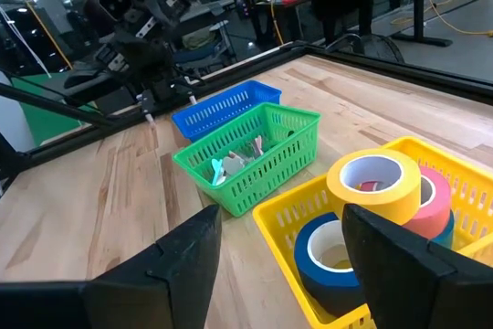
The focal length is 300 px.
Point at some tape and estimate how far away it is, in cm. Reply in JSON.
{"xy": [320, 255], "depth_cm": 20.2}
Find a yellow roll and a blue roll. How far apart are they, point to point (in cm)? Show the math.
Yellow roll: pixel (377, 164), depth ≈ 21.7 cm
Blue roll: pixel (446, 233), depth ≈ 20.2 cm
Gap across the image ≈ 6.3 cm
Depth gap = 21.7 − 20.2 = 1.5 cm
Total distance = √(gap across the image² + depth gap²) = √(6.3² + 1.5²) = 6.5 cm
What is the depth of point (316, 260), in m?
0.192
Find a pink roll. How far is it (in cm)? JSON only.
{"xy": [428, 223], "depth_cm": 19.3}
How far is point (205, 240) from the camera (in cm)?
8.4
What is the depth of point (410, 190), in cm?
17.9
